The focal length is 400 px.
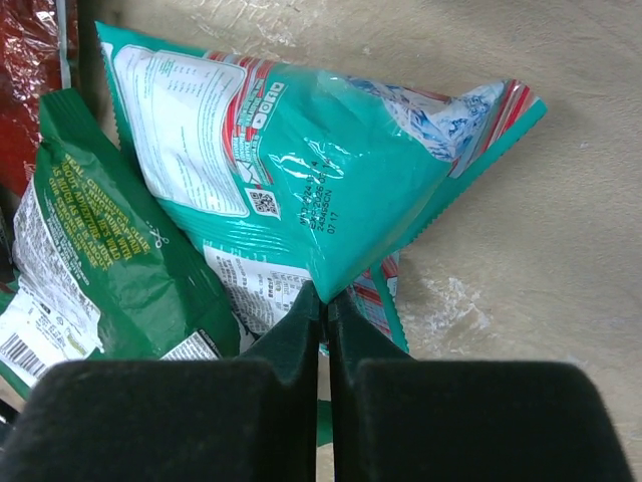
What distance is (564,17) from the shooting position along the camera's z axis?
0.395 feet

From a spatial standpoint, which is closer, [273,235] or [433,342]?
[273,235]

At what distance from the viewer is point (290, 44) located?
0.489ft

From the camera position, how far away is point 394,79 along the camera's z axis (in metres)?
0.143

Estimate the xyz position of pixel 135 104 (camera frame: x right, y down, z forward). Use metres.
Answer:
(-0.069, -0.051, 0.140)

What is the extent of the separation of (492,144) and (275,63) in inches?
2.85

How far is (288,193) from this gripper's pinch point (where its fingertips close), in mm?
47

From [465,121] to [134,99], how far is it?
11.3 centimetres

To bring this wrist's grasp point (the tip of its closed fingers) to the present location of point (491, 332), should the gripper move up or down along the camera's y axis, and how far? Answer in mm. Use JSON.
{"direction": "down", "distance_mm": 21}

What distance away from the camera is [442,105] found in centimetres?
10.8

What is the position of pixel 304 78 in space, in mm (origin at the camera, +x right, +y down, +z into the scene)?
(-7, -51, 120)

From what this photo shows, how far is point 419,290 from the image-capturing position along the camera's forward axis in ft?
0.564

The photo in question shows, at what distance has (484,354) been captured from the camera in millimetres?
174

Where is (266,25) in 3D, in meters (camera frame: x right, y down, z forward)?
(-0.023, -0.084, 0.149)

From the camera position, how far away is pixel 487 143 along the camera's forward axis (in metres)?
0.111

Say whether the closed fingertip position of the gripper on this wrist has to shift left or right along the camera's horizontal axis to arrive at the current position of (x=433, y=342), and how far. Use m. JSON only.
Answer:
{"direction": "right", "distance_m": 0.050}

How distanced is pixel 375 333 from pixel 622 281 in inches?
4.36

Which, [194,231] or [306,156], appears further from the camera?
[194,231]

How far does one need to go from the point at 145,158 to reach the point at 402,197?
0.101 metres

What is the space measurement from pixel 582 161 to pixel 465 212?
4.2cm

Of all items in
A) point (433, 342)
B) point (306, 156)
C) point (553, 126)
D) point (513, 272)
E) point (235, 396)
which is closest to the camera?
point (235, 396)

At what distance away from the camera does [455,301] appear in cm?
16.8

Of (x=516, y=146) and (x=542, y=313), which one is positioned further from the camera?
(x=542, y=313)

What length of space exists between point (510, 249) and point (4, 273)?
270 mm

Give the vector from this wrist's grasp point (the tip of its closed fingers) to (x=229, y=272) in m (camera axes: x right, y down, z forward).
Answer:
(-0.039, -0.005, 0.010)

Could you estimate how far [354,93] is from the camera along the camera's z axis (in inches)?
4.44

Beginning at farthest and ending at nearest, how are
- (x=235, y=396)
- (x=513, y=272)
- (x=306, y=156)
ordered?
(x=513, y=272)
(x=306, y=156)
(x=235, y=396)
